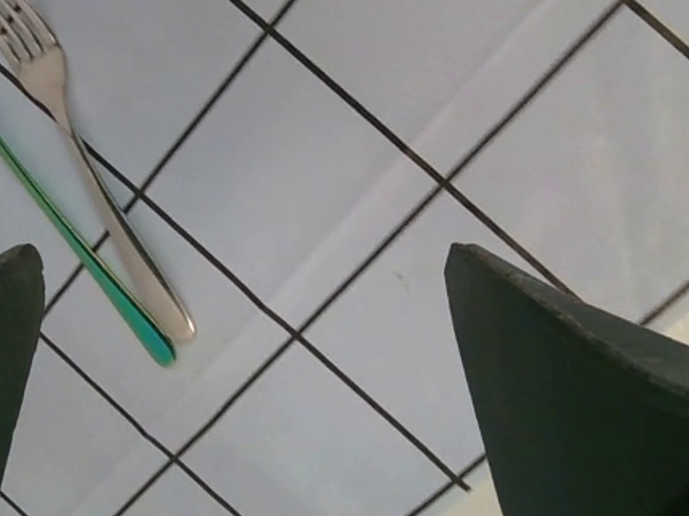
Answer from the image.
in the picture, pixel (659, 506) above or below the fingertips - below
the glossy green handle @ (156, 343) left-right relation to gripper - left
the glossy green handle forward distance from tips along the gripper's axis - 4.6 centimetres
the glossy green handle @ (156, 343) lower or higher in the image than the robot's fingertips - lower
